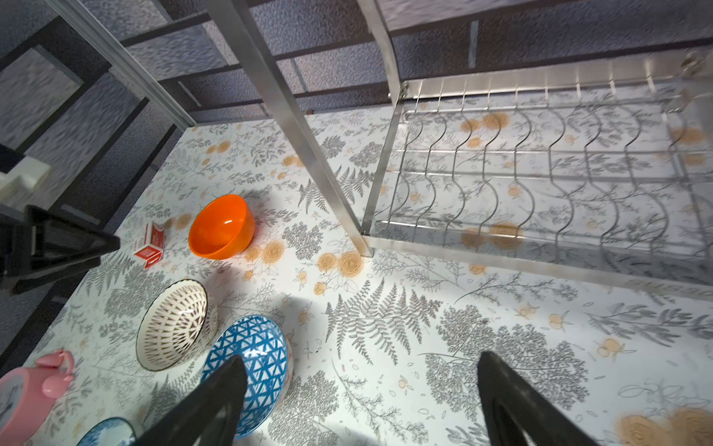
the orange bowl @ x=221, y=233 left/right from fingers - Left by 10.2 in
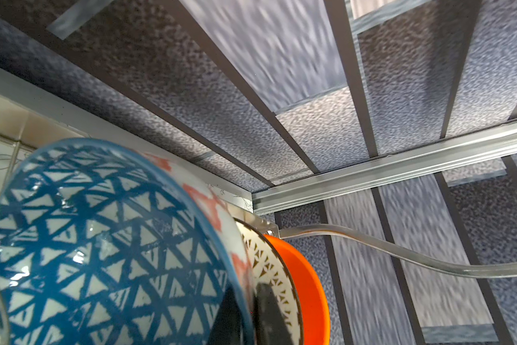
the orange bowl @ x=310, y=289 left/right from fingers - Right by 1.9 in
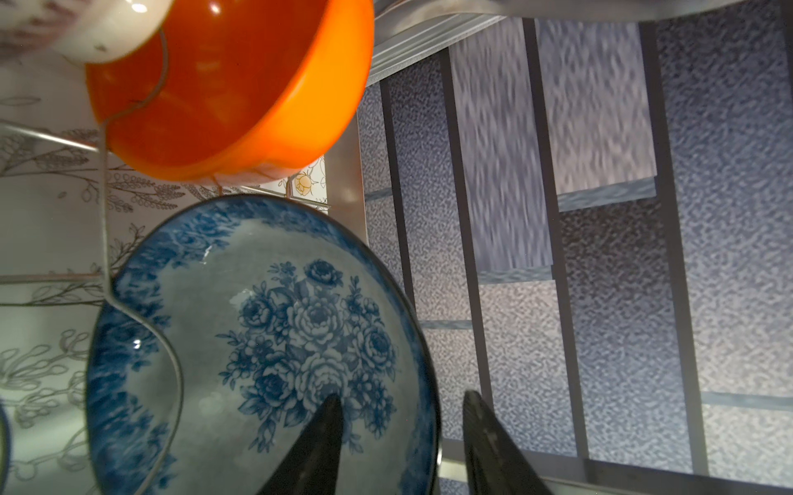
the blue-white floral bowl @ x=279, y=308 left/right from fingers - Left by 2.2 in
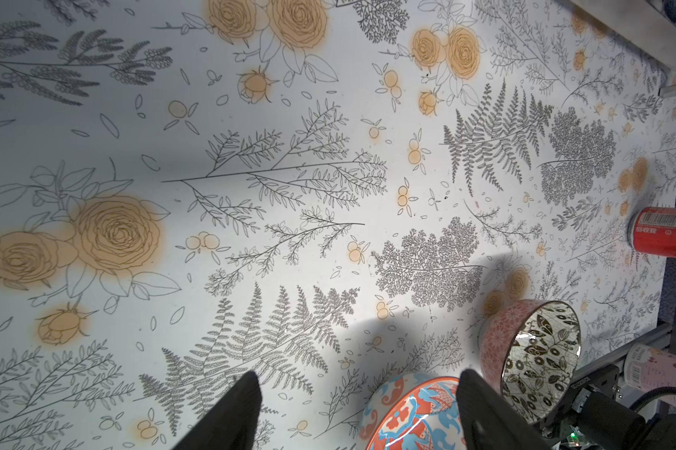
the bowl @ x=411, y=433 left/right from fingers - Right by 2.1 in
